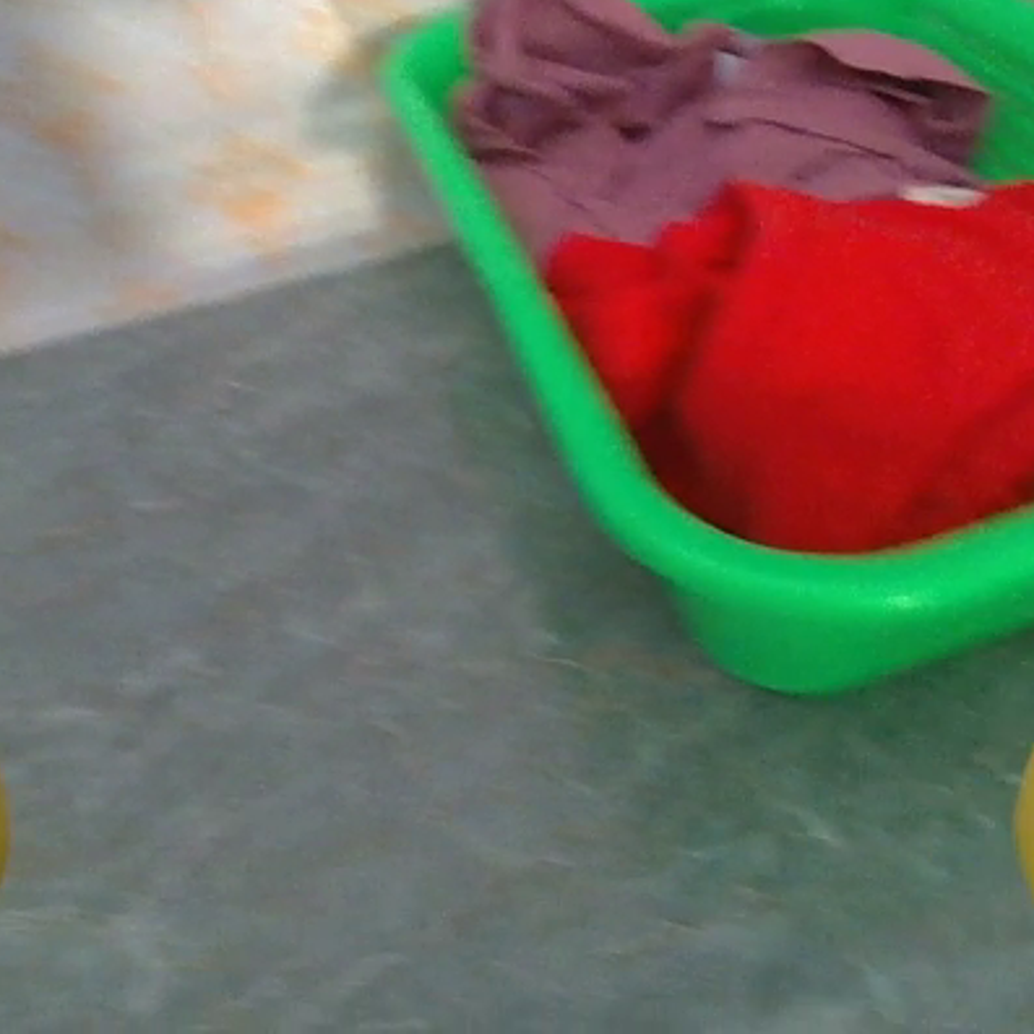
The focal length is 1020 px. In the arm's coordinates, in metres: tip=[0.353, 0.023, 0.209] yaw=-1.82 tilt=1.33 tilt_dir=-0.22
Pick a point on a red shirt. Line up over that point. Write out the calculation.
Red shirt: at (886, 371)
Where the gripper would land: below the image
Offset right in the image: about 0.089 m
Offset up in the image: about 0.163 m
Image right, in the arm's axes = (cos(yaw), sin(yaw)) = (cos(-1.82), sin(-1.82)) = (-0.247, -0.969)
Image up, in the arm's axes = (-sin(yaw), cos(yaw)) = (0.969, -0.247)
Move = offset right * image right + offset up * image up = 0.089 * (-0.247, -0.969) + 0.163 * (0.969, -0.247) = (0.136, -0.127) m
New position = tip + move = (0.353, 0.023) + (0.136, -0.127) = (0.489, -0.104) m
Length of the move = sqrt(0.136^2 + (-0.127)^2) = 0.186 m
Lined up already (within 0.02 m)? 0.186 >= 0.02, so no
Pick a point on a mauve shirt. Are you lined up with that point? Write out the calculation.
Mauve shirt: at (704, 126)
Where the gripper would land: below the image
Offset right in the image: about 0.076 m
Offset up in the image: about 0.409 m
Image right, in the arm's axes = (cos(yaw), sin(yaw)) = (cos(-1.82), sin(-1.82)) = (-0.247, -0.969)
Image up, in the arm's axes = (-sin(yaw), cos(yaw)) = (0.969, -0.247)
Move = offset right * image right + offset up * image up = 0.076 * (-0.247, -0.969) + 0.409 * (0.969, -0.247) = (0.378, -0.175) m
New position = tip + move = (0.353, 0.023) + (0.378, -0.175) = (0.731, -0.152) m
Length of the move = sqrt(0.378^2 + (-0.175)^2) = 0.417 m
Lined up (within 0.02 m)? 0.417 >= 0.02, so no
